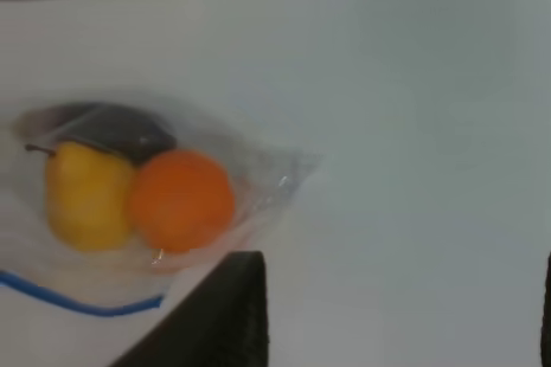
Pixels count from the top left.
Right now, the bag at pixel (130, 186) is 43.9 cm from the gripper tips.
